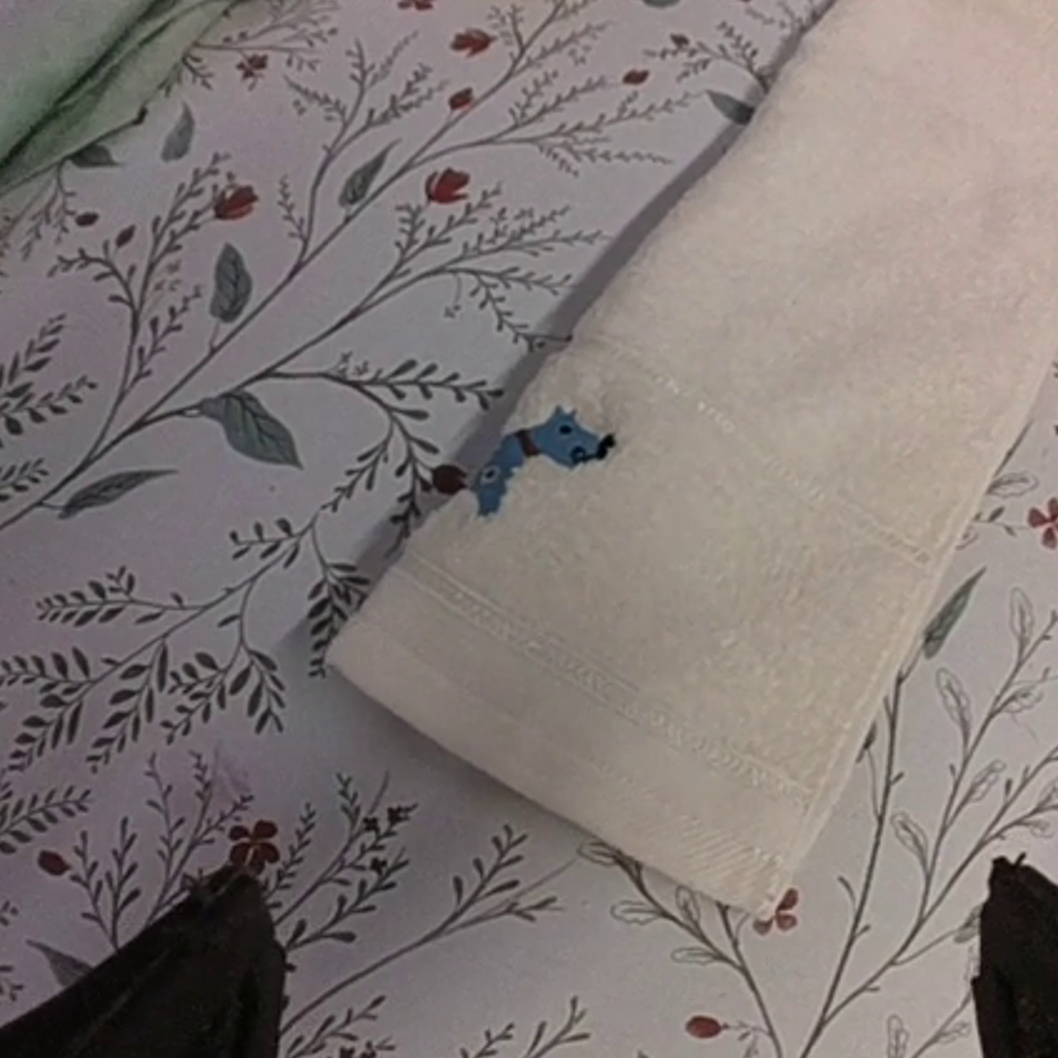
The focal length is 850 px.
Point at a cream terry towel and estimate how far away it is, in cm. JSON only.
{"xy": [659, 624], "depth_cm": 19.6}
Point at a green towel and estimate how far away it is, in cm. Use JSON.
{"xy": [78, 66], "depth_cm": 25.6}
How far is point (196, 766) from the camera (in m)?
0.19
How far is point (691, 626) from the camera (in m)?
0.20
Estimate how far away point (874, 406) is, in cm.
22.6
